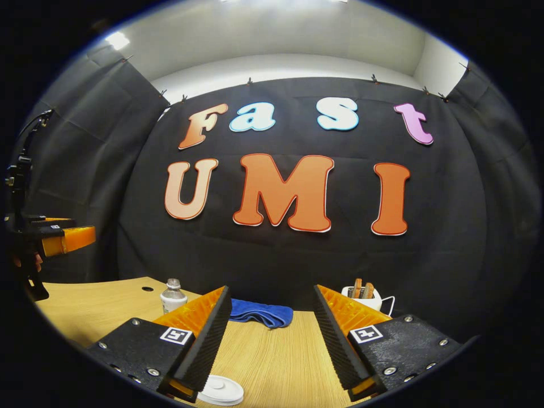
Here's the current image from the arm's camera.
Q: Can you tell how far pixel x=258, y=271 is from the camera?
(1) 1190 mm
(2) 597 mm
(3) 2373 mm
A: 2
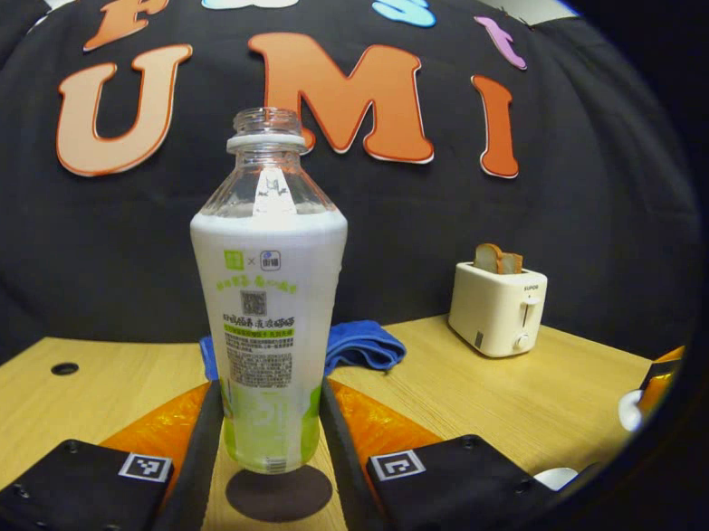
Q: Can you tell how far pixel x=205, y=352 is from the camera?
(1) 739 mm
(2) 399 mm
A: 2
